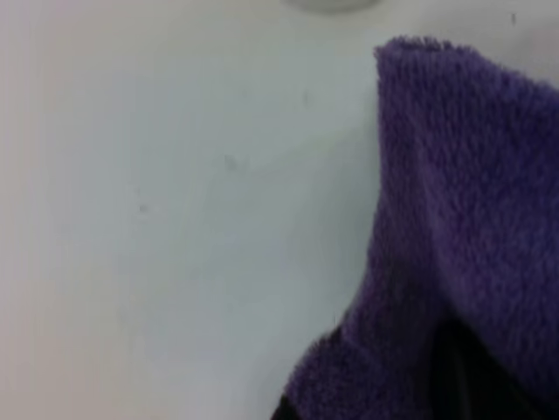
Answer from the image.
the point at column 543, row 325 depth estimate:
11 cm.
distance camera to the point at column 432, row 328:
12 cm.
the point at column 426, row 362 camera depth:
12 cm.
